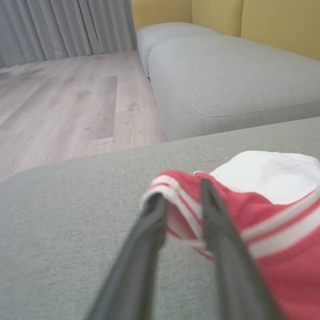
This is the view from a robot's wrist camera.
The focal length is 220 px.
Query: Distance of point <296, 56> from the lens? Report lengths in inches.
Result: 30.2
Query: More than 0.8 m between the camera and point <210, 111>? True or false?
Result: false
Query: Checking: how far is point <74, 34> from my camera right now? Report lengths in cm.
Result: 318.0
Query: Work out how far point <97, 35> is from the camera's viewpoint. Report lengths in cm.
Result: 322.1
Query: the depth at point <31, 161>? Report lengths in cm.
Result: 109.6
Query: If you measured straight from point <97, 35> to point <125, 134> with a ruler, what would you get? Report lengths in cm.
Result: 268.9
